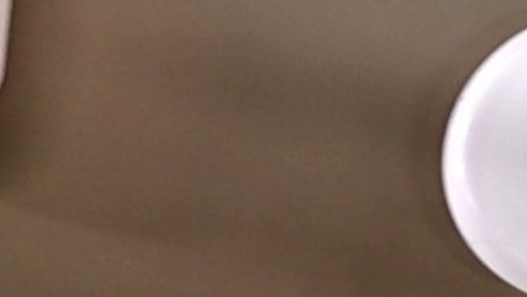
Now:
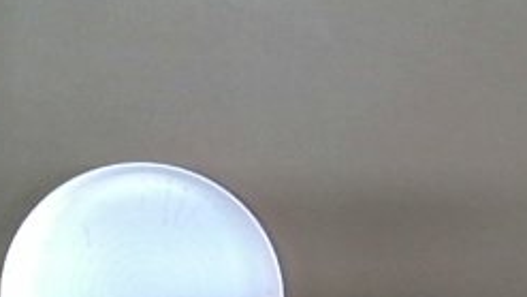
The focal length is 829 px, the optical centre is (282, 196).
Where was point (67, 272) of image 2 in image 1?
[518, 114]
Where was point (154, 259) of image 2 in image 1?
out of view
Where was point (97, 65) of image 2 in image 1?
out of view
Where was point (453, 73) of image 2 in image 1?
out of view
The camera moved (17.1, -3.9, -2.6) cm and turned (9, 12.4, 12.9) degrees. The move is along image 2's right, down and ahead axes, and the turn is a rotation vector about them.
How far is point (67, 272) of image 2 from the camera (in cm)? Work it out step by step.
Match in image 1: (518, 114)
Lens distortion: small
Corrected for the turn = (518, 114) rotated by (-9, -12.4, -12.9) degrees = (324, 216)
Disparity in x = 324 − 67 = 257 px
Pixels from centre = 324 − 282 = 42 px
Depth = (focal length × move right − pixels from centre × move ahead) / disparity = (829 × 17.1 − 42 × (-2.6)) / 257 = (14175.9 − (-109.2)) / 257 = 14285.1 / 257 = 55.6 cm
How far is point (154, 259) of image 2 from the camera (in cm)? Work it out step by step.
Match in image 1: out of view, so can't triangulate
Depth ≈ 55.3 cm
